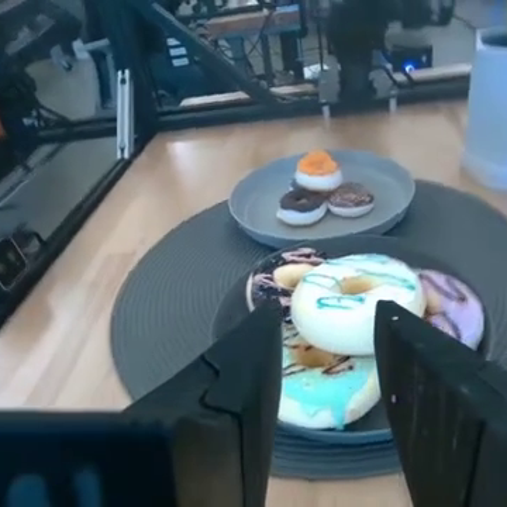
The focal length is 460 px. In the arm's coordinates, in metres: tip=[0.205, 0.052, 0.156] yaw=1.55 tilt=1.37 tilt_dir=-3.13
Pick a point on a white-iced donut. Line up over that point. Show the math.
White-iced donut: at (349, 304)
Going straight down, the gripper lands: below the picture
Error right in the picture ≈ 0.012 m
Error up in the picture ≈ 0.126 m
Picture right, in the arm's axes = (cos(yaw), sin(yaw)) = (cos(1.55), sin(1.55)) = (0.021, 1.000)
Picture up, in the arm's axes = (-sin(yaw), cos(yaw)) = (-1.000, 0.021)
Move = error right × picture right + error up × picture up = 0.012 × (0.021, 1.000) + 0.126 × (-1.000, 0.021) = (-0.126, 0.015) m
Goal = tip + move = (0.205, 0.052) + (-0.126, 0.015) = (0.079, 0.067) m
Distance to move = √((-0.126)² + 0.015²) = 0.127 m
Already lined up (within 0.02 m)? 0.127 ≥ 0.02, so no
